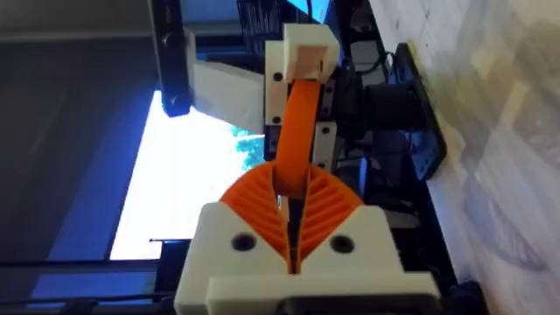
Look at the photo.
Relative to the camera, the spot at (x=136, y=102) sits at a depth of 282.6 centimeters.
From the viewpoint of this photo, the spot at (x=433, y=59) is 37.7 centimeters away.
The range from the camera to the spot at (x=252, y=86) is 29.5 centimeters.
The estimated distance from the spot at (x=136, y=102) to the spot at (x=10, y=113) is 97.2 centimeters.
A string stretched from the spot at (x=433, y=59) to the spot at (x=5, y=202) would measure 292.7 centimeters.
